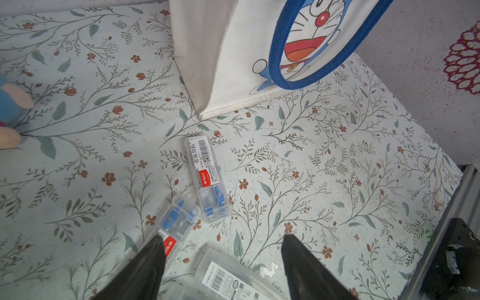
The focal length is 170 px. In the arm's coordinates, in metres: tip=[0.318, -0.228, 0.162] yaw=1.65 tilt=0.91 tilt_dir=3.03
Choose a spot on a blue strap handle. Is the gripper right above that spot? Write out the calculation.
Blue strap handle: pixel (277, 53)
Spot straight below the gripper: (201, 233)
Offset right in the image ≈ 0.062 m
Offset up in the image ≈ 0.180 m
Image right, in the arm's axes = (cos(yaw), sin(yaw)) = (cos(1.65), sin(1.65)) = (-0.079, 0.997)
Image up, in the arm's axes = (-sin(yaw), cos(yaw)) = (-0.997, -0.079)
Move = offset right * image right + offset up * image up = 0.062 * (-0.079, 0.997) + 0.180 * (-0.997, -0.079) = (-0.184, 0.048) m
Target = tip + move = (0.318, -0.228) + (-0.184, 0.048) = (0.134, -0.180) m
Distance to move = sqrt((-0.184)^2 + 0.048^2) = 0.190 m
Lined up (within 0.02 m)? 0.190 >= 0.02, so no
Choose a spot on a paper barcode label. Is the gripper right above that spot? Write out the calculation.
Paper barcode label: pixel (204, 163)
Spot straight below the gripper: (201, 233)
Offset right in the image ≈ -0.004 m
Offset up in the image ≈ 0.092 m
Image right, in the arm's axes = (cos(yaw), sin(yaw)) = (cos(1.65), sin(1.65)) = (-0.079, 0.997)
Image up, in the arm's axes = (-sin(yaw), cos(yaw)) = (-0.997, -0.079)
Move = offset right * image right + offset up * image up = -0.004 * (-0.079, 0.997) + 0.092 * (-0.997, -0.079) = (-0.091, -0.011) m
Target = tip + move = (0.318, -0.228) + (-0.091, -0.011) = (0.227, -0.239) m
Distance to move = sqrt((-0.091)^2 + (-0.011)^2) = 0.092 m
Lined up (within 0.02 m)? 0.092 >= 0.02, so no
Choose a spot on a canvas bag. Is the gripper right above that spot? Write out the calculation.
Canvas bag: pixel (252, 49)
Spot straight below the gripper: (201, 233)
Offset right in the image ≈ 0.036 m
Offset up in the image ≈ 0.194 m
Image right, in the arm's axes = (cos(yaw), sin(yaw)) = (cos(1.65), sin(1.65)) = (-0.079, 0.997)
Image up, in the arm's axes = (-sin(yaw), cos(yaw)) = (-0.997, -0.079)
Move = offset right * image right + offset up * image up = 0.036 * (-0.079, 0.997) + 0.194 * (-0.997, -0.079) = (-0.196, 0.021) m
Target = tip + move = (0.318, -0.228) + (-0.196, 0.021) = (0.122, -0.207) m
Distance to move = sqrt((-0.196)^2 + 0.021^2) = 0.197 m
Lined up (within 0.02 m)? 0.197 >= 0.02, so no
